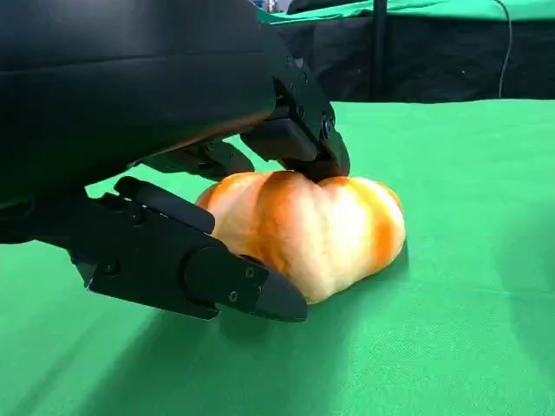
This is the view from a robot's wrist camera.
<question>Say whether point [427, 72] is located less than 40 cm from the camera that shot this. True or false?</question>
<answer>False.</answer>
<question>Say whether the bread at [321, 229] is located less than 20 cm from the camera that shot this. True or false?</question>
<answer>True.</answer>
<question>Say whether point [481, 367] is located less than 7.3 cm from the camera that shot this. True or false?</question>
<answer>False.</answer>
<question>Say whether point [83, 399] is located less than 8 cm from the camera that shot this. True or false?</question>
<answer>False.</answer>
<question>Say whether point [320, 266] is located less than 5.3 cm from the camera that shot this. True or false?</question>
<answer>False.</answer>
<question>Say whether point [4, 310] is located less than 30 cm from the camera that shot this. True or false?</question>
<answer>True.</answer>
